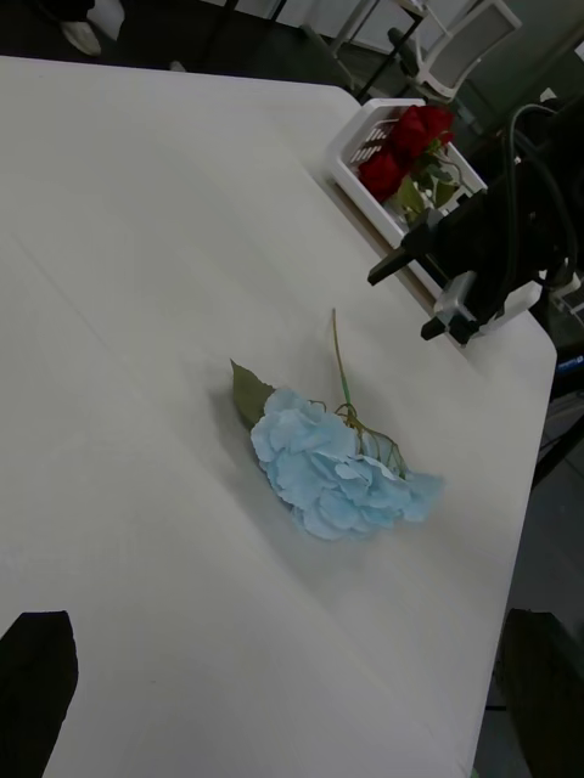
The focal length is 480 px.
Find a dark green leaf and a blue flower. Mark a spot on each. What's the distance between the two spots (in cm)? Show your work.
Dark green leaf: at (250, 395), depth ≈ 40.7 cm
Blue flower: at (325, 479), depth ≈ 36.8 cm
Offset across the image ≈ 8.9 cm
Depth offset = 40.7 - 36.8 = 3.9 cm
Distance = √(offset across the image² + depth offset²) = √(8.9² + 3.9²) = 9.7 cm
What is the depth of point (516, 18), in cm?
283.0
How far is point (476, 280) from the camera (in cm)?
38.5
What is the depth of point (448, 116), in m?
0.742
